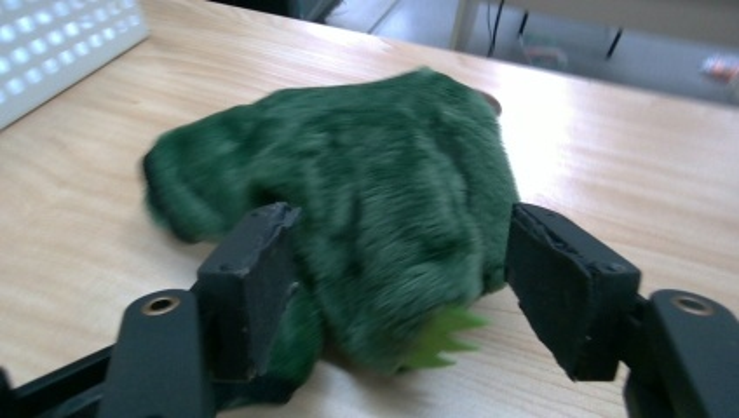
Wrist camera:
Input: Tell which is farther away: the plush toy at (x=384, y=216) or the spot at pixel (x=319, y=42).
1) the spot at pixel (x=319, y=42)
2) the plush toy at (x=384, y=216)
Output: 1) the spot at pixel (x=319, y=42)
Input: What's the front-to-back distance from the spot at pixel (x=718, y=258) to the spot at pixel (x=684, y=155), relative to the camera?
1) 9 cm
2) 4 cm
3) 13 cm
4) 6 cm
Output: 4) 6 cm
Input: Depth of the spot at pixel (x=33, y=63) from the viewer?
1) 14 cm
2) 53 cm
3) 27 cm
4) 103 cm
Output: 3) 27 cm
